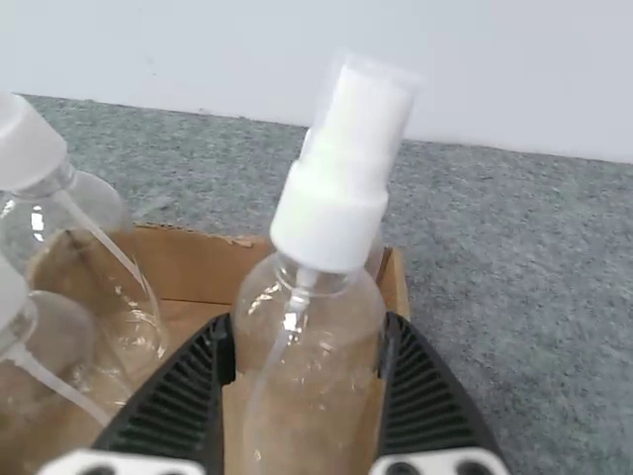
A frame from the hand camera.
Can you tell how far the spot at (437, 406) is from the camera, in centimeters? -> The spot at (437, 406) sits about 9.0 centimeters away.
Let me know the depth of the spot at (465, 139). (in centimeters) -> Around 43.9 centimeters.
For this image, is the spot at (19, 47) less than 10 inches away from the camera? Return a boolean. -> False
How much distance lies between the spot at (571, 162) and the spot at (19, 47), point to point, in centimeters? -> I get 52.4 centimeters.
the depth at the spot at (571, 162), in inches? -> It's roughly 16.4 inches from the lens.
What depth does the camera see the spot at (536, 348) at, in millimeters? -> Looks like 288 millimeters.
